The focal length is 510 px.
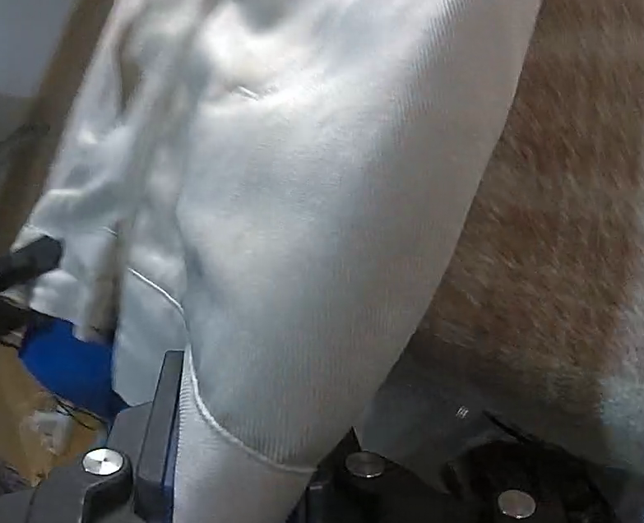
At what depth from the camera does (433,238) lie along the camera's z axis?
0.082m

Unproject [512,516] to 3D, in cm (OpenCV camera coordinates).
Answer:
(3.3, 4.1, 7.1)

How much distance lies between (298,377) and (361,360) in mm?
11

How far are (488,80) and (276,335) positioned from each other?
56 millimetres

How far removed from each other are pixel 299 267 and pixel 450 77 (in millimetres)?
40

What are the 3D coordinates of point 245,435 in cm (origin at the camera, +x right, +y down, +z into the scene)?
(-1.2, 3.0, 8.4)

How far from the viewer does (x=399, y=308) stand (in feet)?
0.270

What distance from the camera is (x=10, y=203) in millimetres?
1869

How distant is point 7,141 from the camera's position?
204.0 centimetres

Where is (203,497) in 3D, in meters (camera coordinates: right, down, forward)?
(-0.019, 0.040, 0.078)

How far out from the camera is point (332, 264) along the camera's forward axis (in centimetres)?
8.1

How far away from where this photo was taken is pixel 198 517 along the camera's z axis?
0.252 feet

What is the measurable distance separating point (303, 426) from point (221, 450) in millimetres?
15

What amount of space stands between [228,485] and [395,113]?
67 millimetres

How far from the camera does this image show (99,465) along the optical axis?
0.253 ft

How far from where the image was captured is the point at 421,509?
76 mm

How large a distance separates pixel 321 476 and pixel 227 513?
1.8cm

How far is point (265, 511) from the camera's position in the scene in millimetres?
81
